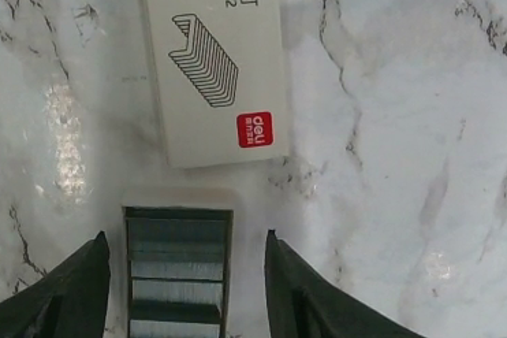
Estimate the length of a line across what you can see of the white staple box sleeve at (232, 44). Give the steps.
True size: about 3.0 cm
Edge pixels: (151, 54), (280, 39)
Size in pixels = sqrt((280 - 151)^2 + (54 - 39)^2) = 130 px
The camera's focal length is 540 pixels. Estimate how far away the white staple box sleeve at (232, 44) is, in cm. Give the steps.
Depth = focal length * true size / size in pixels = 540 * 3.0 / 130 = 12.5 cm
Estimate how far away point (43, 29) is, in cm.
13.7
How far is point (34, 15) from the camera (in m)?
0.136
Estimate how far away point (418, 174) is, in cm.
15.3
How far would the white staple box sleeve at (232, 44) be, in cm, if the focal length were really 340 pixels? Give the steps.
Depth = focal length * true size / size in pixels = 340 * 3.0 / 130 = 7.8 cm
